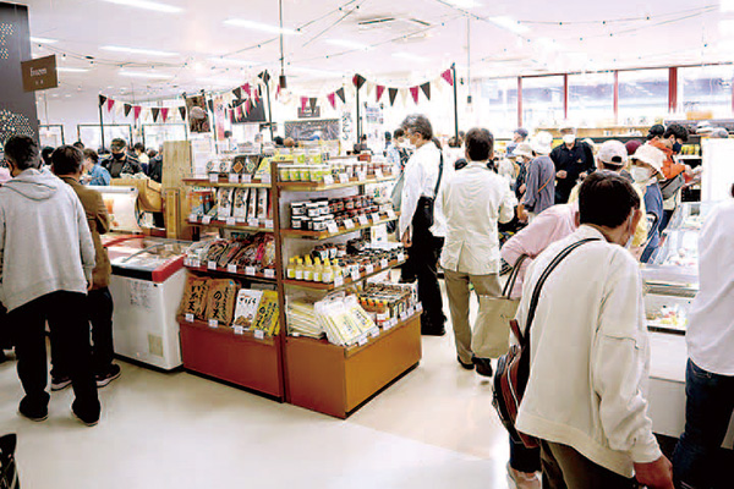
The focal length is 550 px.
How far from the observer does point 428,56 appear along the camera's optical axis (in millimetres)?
13312

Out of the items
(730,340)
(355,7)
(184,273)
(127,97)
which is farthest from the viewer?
(127,97)

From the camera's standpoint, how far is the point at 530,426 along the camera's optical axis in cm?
167

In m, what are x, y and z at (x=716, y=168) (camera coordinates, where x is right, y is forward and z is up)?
(3.20, 5.08, 0.70)

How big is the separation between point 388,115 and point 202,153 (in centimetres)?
1292

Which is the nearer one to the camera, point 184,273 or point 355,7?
point 184,273

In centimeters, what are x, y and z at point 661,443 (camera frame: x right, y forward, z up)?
(145, 273, -98)

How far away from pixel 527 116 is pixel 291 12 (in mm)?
11333

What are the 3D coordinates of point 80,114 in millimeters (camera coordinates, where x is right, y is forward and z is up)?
(-10110, 19531, 4591)

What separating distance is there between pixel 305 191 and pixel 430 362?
68.0 inches

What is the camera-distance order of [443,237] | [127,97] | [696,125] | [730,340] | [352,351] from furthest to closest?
[127,97] → [696,125] → [443,237] → [352,351] → [730,340]

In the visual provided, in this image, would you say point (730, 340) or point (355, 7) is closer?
point (730, 340)

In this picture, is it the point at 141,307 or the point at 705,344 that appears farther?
the point at 141,307

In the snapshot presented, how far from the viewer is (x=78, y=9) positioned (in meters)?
7.58

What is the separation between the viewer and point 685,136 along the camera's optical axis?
623cm

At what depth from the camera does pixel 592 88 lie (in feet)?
55.9

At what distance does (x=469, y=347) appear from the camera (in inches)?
165

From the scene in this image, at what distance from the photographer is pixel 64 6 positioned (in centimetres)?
739

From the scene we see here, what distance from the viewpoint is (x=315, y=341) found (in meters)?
3.59

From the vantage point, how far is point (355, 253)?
4.02 m

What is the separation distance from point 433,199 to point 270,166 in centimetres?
171

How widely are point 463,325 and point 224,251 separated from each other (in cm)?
186

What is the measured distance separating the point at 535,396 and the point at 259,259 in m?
2.61
